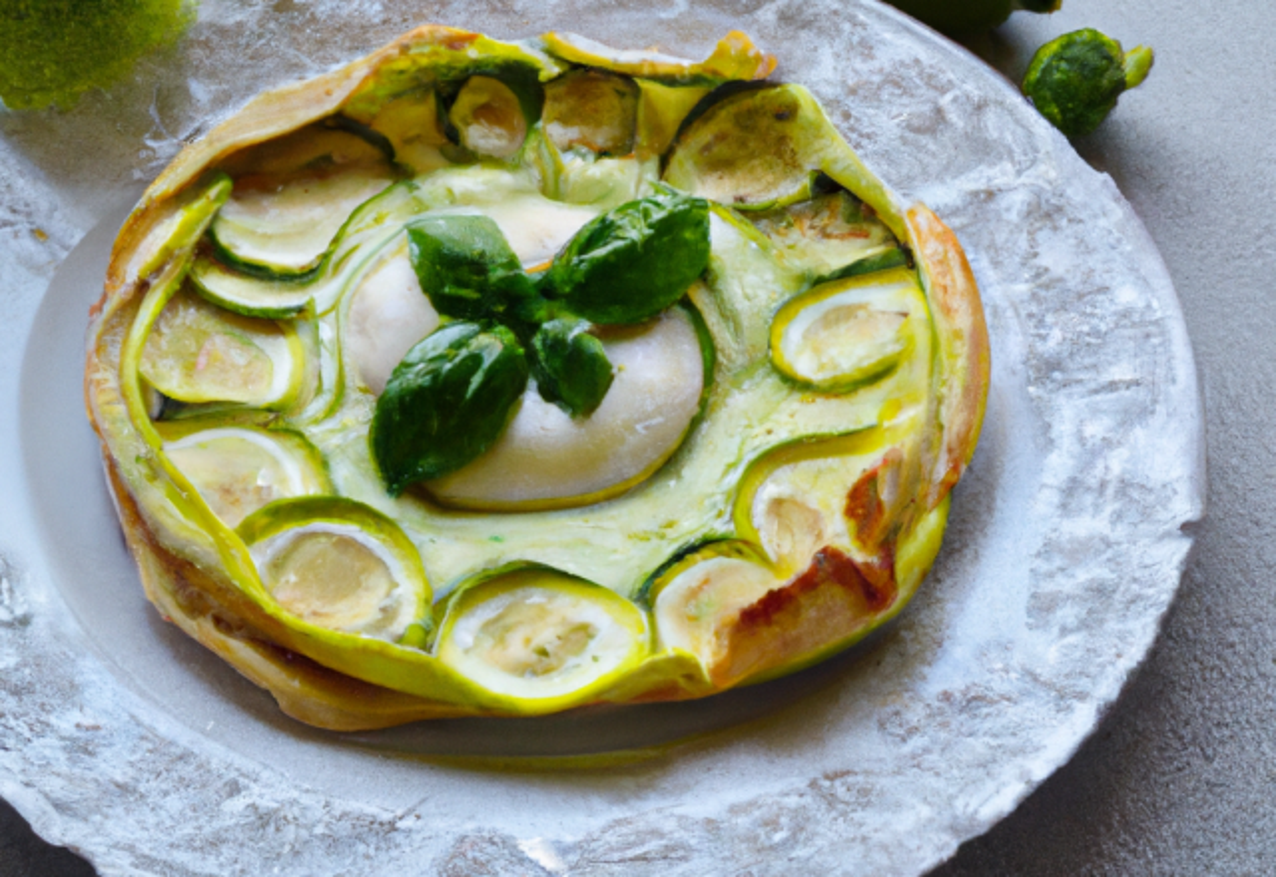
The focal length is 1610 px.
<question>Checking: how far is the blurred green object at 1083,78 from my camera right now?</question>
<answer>The blurred green object at 1083,78 sits about 36.8 cm away.</answer>
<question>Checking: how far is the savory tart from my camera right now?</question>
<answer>The savory tart sits about 29.0 cm away.</answer>
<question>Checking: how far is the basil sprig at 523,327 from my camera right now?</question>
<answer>The basil sprig at 523,327 sits about 28.9 cm away.</answer>
